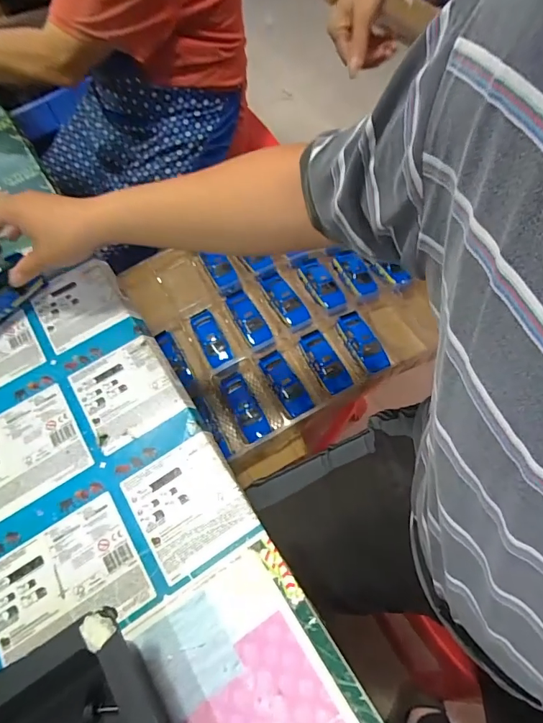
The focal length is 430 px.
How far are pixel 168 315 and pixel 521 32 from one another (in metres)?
0.782

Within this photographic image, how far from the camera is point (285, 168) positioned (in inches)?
15.94

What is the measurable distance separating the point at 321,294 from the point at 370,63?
39.6 cm

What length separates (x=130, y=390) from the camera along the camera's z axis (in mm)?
479

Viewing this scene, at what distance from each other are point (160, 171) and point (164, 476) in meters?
0.719

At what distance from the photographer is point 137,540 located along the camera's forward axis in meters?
0.407

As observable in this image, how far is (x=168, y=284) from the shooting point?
906mm

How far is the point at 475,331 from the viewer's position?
22.5cm

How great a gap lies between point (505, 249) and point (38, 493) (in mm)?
457

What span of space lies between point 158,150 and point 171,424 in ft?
2.269

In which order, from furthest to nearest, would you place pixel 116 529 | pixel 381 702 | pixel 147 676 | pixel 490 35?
pixel 381 702 → pixel 116 529 → pixel 147 676 → pixel 490 35

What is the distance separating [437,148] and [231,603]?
378 mm

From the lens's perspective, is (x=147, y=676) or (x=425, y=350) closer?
(x=147, y=676)

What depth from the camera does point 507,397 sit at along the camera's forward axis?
0.703 feet

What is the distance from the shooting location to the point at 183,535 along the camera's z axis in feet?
1.329

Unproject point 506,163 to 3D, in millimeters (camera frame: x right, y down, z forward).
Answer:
(104, -88, 193)

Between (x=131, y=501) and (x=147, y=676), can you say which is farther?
(x=131, y=501)

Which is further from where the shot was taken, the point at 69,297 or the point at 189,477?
the point at 69,297

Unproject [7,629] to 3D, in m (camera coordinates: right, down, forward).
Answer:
(-0.236, 0.240, 0.381)

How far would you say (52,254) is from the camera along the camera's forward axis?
1.532 ft

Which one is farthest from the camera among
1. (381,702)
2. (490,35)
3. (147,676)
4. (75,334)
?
(381,702)

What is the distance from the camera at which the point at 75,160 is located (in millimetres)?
1103

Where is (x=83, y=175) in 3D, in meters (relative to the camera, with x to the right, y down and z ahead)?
(-0.479, -0.472, 1.090)
